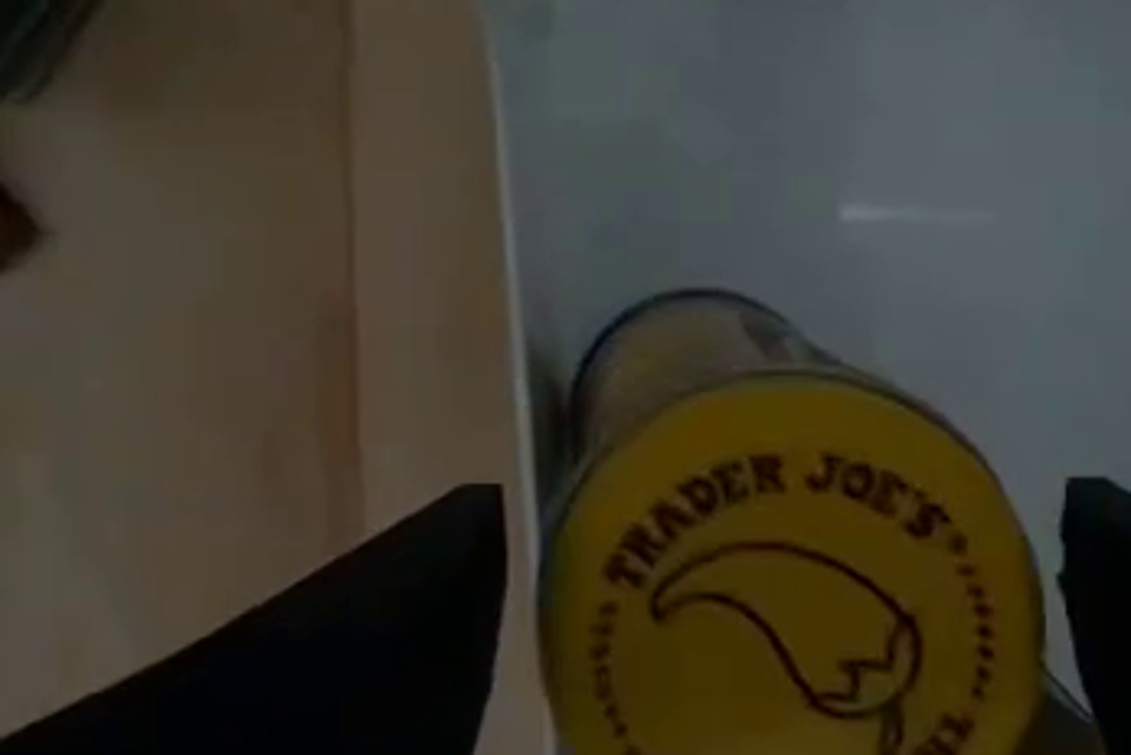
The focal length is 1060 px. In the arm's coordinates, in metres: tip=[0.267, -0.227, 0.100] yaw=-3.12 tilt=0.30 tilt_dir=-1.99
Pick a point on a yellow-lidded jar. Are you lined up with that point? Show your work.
Yellow-lidded jar: at (786, 625)
Where the gripper would land: (785, 533)
Gap right in the picture: about -0.002 m
Gap up in the picture: about -0.005 m
Picture right, in the arm's axes = (cos(yaw), sin(yaw)) = (cos(-3.12), sin(-3.12)) = (-1.000, -0.022)
Picture up, in the arm's axes = (-sin(yaw), cos(yaw)) = (0.022, -1.000)
Move = gap right * picture right + gap up * picture up = -0.002 * (-1.000, -0.022) + (-0.005) * (0.022, -1.000) = (0.002, 0.005) m
Goal = tip + move = (0.267, -0.227) + (0.002, 0.005) = (0.269, -0.222) m
Distance to move = sqrt(0.002^2 + 0.005^2) = 0.005 m
Lined up (within 0.02 m)? 0.005 < 0.02, so yes
